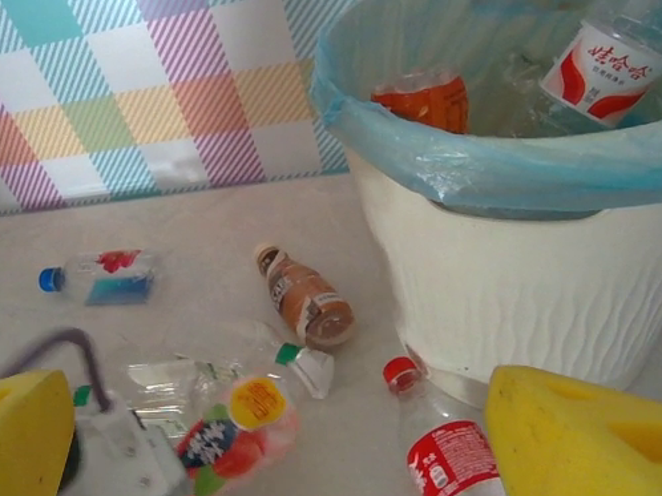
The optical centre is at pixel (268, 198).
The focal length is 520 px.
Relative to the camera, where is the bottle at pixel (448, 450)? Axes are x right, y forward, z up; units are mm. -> 128, 370, -179
